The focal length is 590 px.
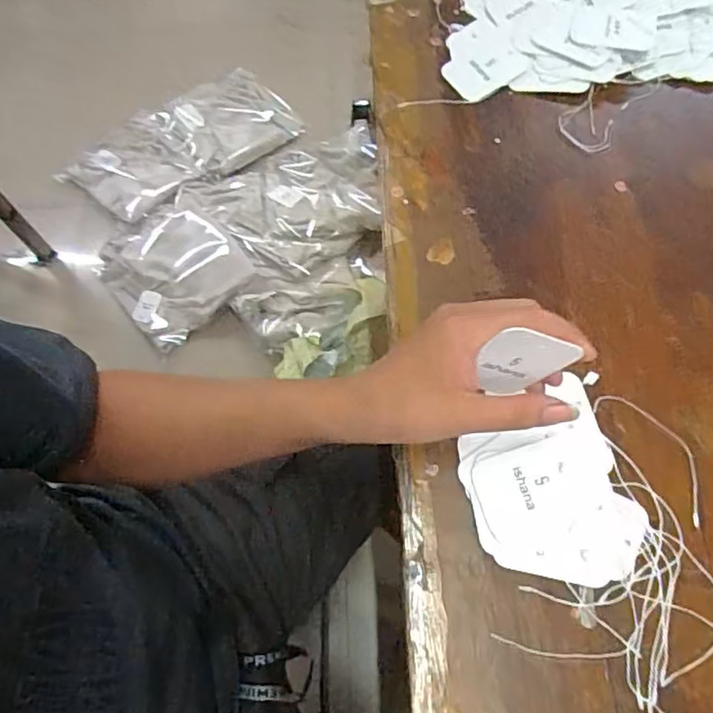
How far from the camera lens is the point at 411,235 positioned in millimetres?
466

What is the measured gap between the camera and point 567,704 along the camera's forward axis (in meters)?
0.337

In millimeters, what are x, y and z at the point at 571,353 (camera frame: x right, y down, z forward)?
(115, -2, 313)

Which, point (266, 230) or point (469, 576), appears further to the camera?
point (266, 230)

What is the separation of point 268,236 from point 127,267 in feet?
1.028

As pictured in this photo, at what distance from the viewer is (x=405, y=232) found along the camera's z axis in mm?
469

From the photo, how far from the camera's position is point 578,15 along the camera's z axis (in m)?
0.529

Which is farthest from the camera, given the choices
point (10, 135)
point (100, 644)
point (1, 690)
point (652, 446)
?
point (10, 135)

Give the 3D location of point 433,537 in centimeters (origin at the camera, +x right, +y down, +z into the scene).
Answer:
(5.0, 11.6, 37.7)

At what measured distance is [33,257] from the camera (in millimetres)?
1296

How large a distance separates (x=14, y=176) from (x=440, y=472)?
1954mm

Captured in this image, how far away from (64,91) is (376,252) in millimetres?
1257

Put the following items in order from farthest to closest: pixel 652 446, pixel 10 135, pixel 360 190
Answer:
pixel 10 135 → pixel 360 190 → pixel 652 446

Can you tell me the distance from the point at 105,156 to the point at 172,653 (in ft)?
4.195

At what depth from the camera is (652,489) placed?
38.2 cm

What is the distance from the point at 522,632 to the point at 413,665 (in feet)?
0.225

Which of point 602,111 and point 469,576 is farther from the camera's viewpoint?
point 602,111

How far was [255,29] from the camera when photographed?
163.5 cm

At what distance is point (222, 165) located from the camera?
4.432ft

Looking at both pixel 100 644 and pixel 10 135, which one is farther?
pixel 10 135

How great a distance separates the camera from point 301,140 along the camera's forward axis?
53.46 inches

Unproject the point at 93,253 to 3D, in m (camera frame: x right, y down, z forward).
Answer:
(-0.578, -0.225, 1.291)

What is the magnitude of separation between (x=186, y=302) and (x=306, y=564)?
2.587ft
